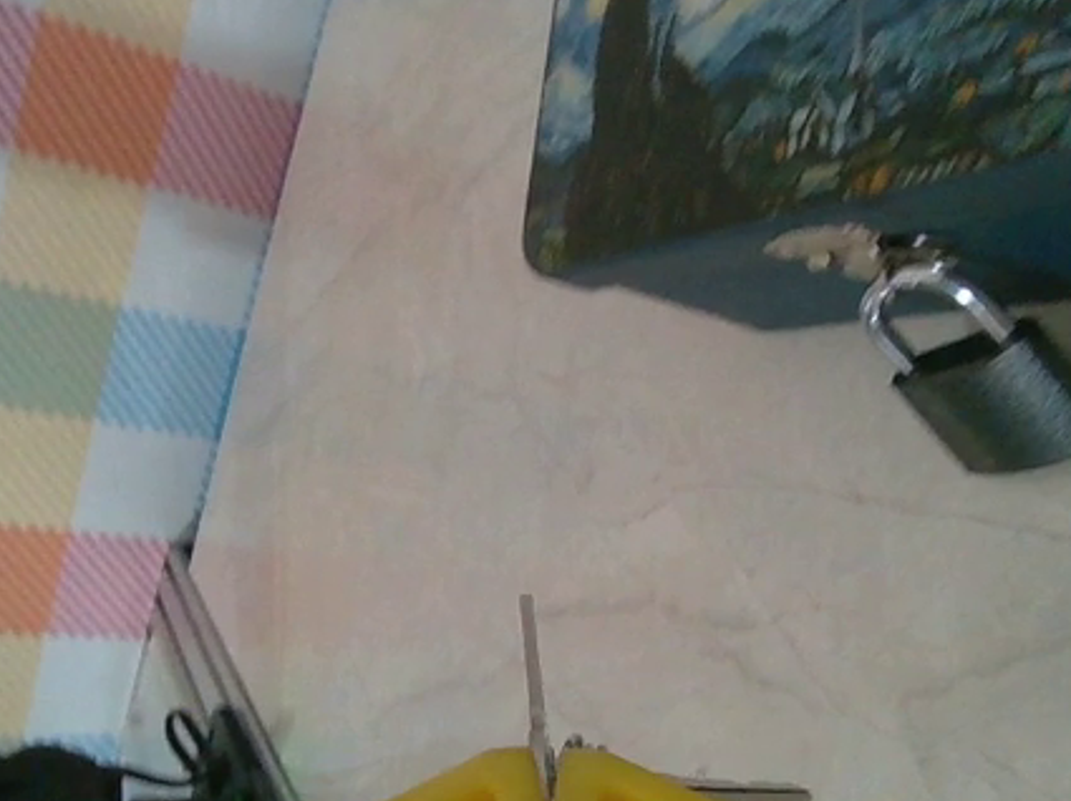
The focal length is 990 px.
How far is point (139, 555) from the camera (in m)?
0.767
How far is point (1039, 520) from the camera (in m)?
0.202
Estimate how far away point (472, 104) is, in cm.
45.3
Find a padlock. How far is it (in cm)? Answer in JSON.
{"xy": [1011, 406], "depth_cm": 18.9}
